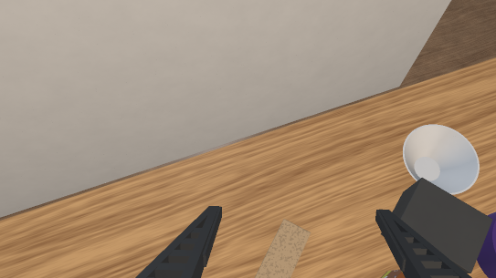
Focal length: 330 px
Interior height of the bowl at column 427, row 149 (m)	0.047
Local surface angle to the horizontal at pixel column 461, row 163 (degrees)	57
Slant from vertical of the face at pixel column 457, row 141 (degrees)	31
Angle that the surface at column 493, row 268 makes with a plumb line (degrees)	0
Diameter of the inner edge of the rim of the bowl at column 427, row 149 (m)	0.100
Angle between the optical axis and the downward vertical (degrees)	24
